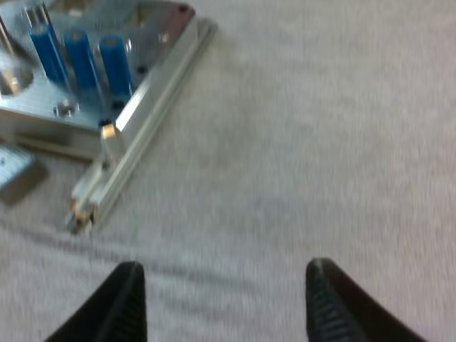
Question: Give the true size of the blue cylinder @ 112,45 along its longest axis.
Answer: around 0.049 m

Question: Quick check: the blue cylinder @ 112,45 wider than 0.04 m? (yes/no)
Answer: no

Question: Give me the range from the camera to the blue cylinder @ 112,45.
Answer: around 0.375 m

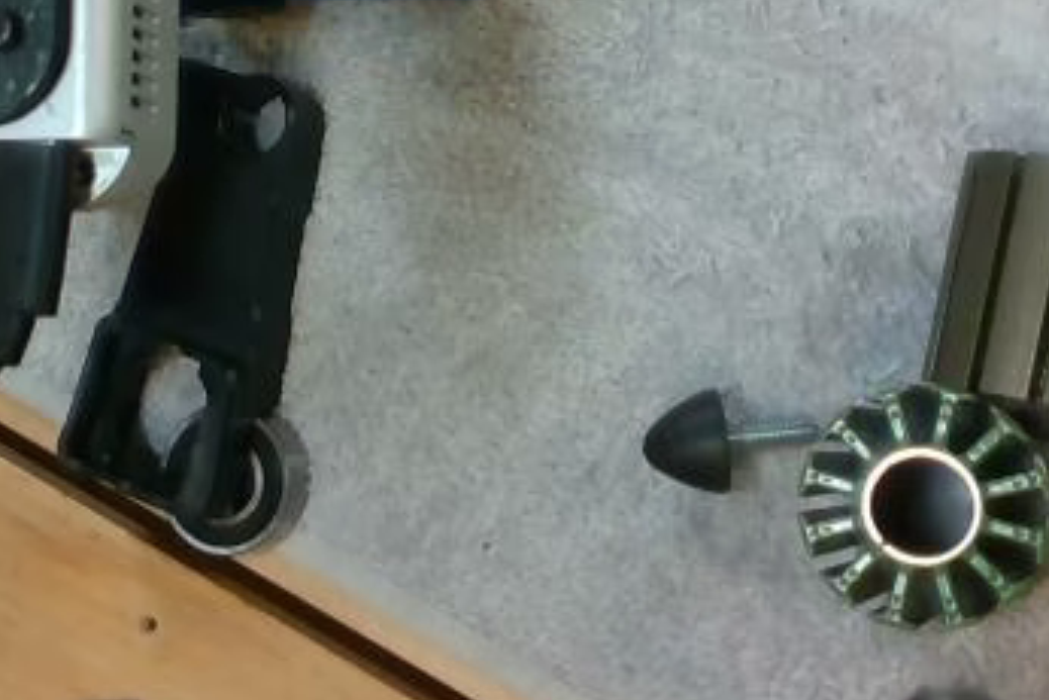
Question: Quick check: the metal fixture @ 929,516 wider than 0.05 m? (yes/no)
Answer: no

Question: Give me the range from the camera to the metal fixture @ 929,516.
Answer: around 0.299 m

